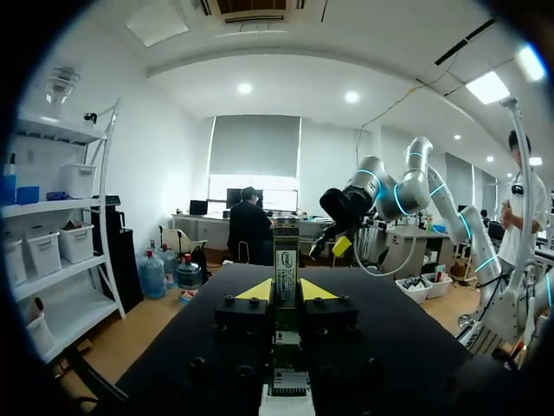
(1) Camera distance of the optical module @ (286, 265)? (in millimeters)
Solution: From the viewpoint of this photo, the optical module @ (286, 265) is 110 millimeters away.
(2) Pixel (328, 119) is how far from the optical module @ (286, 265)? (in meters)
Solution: Measured point to point, the optical module @ (286, 265) and pixel (328, 119) are 3.442 meters apart.
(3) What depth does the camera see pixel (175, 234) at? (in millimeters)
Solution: The estimated depth of pixel (175, 234) from the camera is 1825 millimeters.
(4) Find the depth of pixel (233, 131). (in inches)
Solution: In this image, the depth of pixel (233, 131) is roughly 121.4 inches.
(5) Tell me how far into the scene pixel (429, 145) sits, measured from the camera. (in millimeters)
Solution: The z-distance from the camera to pixel (429, 145) is 571 millimeters.
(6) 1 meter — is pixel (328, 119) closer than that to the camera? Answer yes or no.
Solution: No
